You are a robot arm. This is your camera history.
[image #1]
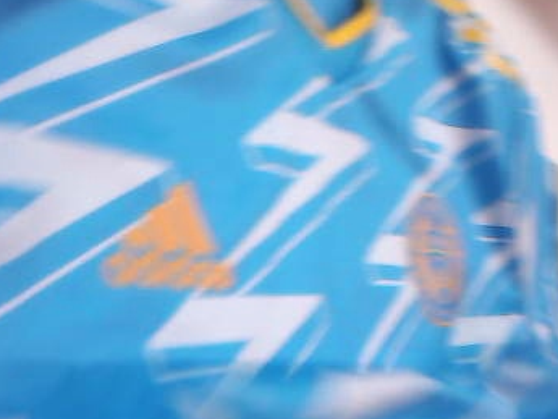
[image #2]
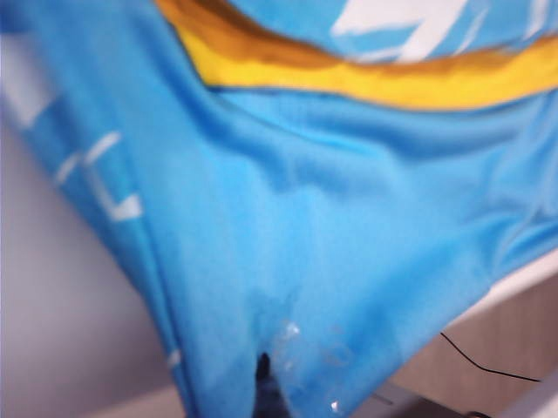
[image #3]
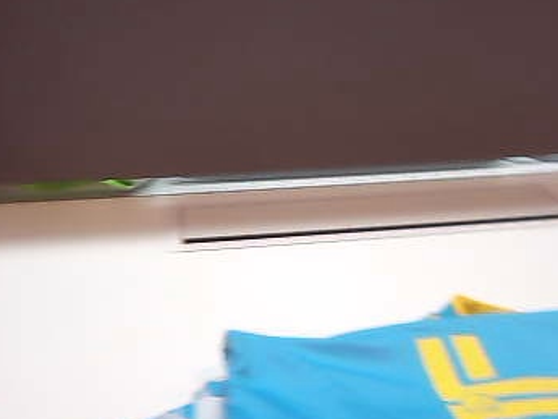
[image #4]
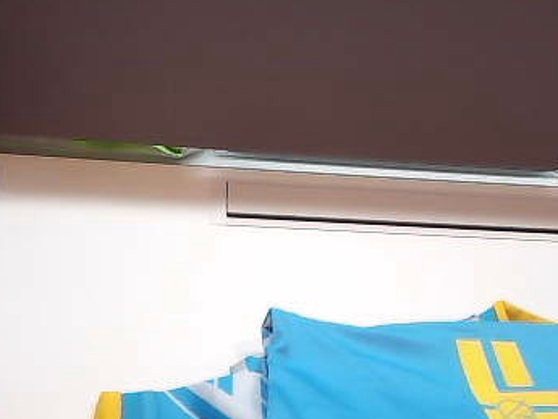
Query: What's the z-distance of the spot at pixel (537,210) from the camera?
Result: Roughly 72.1 centimetres from the viewpoint.
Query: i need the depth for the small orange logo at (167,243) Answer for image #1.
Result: It's roughly 22.9 centimetres from the lens.
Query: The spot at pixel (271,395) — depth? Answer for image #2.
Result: I'd say 8.2 centimetres.
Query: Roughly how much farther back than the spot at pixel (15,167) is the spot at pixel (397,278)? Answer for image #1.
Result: Approximately 15.4 centimetres.
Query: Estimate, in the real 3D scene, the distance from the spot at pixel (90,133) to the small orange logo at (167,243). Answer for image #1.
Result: Best guess: 4.0 centimetres.
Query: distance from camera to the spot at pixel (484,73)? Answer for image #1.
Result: Around 48.2 centimetres.
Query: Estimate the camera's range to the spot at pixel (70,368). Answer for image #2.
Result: 12.0 centimetres, roughly.
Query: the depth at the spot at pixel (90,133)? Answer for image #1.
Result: 21.5 centimetres.
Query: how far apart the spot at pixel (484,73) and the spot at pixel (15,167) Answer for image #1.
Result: Best guess: 36.1 centimetres.
